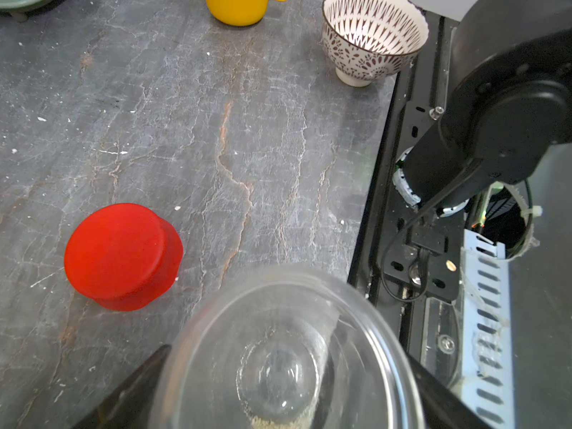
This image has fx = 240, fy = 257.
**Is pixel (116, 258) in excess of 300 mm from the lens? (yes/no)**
no

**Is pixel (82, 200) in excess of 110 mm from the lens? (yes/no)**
yes

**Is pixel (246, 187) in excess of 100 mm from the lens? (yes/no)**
yes

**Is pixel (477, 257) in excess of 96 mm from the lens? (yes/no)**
yes

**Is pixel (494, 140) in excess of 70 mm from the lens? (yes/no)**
yes

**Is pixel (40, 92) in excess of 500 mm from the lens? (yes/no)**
no

